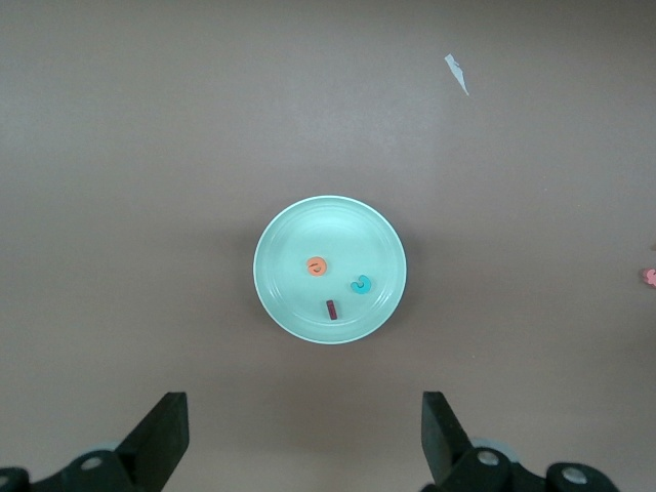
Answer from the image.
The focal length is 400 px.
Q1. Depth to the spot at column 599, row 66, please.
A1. Around 48.0 centimetres.

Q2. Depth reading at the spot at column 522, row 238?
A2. It's 52.2 centimetres away.

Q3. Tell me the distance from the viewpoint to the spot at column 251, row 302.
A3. The spot at column 251, row 302 sits about 55.1 centimetres away.

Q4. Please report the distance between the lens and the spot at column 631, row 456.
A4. Roughly 57.8 centimetres from the viewpoint.

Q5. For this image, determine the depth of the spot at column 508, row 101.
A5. The depth is 49.1 centimetres.

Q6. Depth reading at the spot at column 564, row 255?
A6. About 52.5 centimetres.

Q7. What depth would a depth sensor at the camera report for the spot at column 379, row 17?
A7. The spot at column 379, row 17 sits about 47.7 centimetres away.

